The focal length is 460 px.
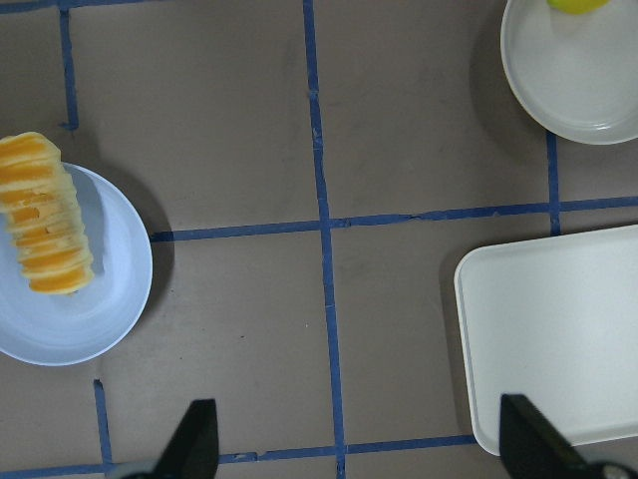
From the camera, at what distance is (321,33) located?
1.520 ft

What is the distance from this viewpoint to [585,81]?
0.46m

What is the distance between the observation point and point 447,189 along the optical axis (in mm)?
474

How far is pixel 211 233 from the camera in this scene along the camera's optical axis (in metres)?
0.47

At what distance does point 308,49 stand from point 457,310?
0.31m

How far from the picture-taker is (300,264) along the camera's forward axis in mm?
478

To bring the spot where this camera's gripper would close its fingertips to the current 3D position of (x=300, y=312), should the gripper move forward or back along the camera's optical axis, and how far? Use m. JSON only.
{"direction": "forward", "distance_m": 0.321}

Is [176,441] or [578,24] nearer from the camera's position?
[176,441]

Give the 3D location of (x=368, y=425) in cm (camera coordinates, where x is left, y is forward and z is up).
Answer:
(-5.0, 48.9, -19.6)

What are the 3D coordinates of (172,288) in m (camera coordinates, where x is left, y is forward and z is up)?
(0.153, 0.479, -0.051)

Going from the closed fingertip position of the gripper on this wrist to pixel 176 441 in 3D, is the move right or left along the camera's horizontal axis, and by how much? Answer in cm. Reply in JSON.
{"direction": "left", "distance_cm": 4.9}

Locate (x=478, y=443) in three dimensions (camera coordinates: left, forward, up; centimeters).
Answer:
(-16.7, 49.2, -21.7)

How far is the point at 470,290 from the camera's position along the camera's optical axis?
0.48 m

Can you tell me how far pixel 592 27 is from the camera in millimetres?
462

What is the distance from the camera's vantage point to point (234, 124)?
468mm

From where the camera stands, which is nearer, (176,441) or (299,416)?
(176,441)

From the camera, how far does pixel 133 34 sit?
0.46 m

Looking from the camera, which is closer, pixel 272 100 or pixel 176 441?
pixel 176 441

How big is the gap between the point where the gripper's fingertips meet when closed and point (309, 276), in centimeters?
32.0

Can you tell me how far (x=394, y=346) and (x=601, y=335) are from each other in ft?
0.71

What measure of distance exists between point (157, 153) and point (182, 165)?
29mm

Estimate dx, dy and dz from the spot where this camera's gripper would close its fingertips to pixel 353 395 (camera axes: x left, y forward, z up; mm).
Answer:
(-22, 327, -106)

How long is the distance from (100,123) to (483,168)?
392 mm

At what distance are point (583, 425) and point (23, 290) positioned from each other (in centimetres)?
60.2

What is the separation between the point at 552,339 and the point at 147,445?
0.44 m
